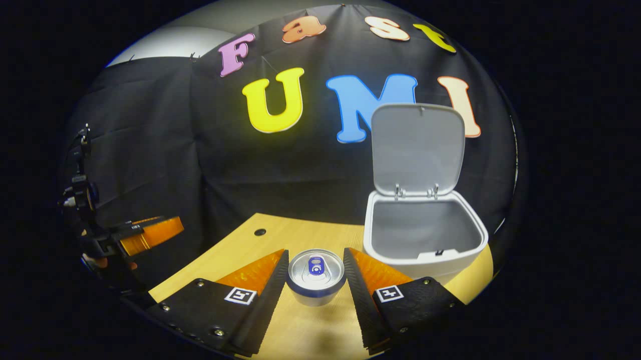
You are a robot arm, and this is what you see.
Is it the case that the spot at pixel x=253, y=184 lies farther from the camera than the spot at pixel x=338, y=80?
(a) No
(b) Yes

(b)

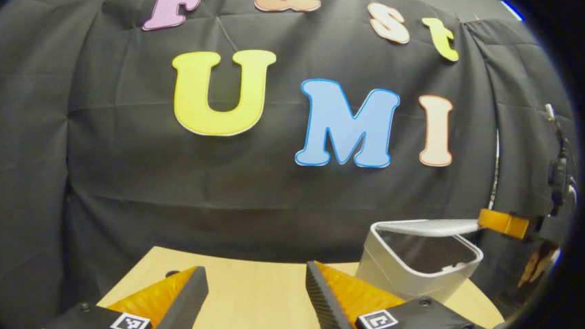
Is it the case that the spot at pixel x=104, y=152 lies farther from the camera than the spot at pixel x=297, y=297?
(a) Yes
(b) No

(a)

